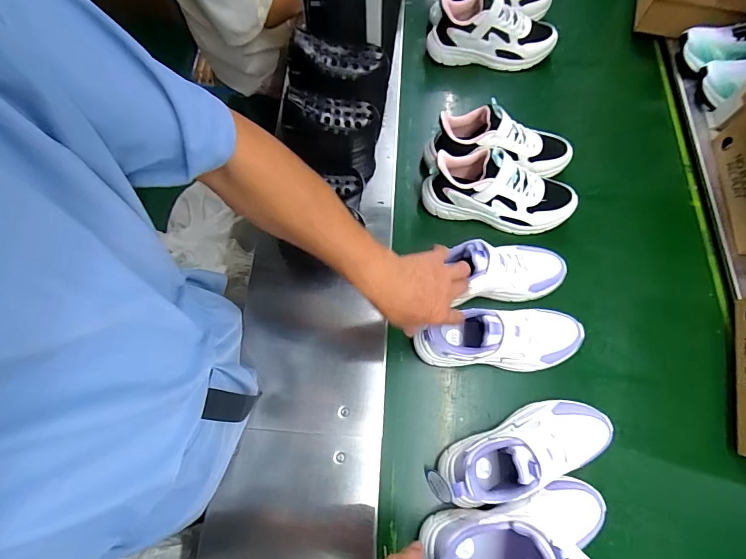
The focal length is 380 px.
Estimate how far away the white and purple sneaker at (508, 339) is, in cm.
56.6
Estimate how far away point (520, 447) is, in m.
0.483
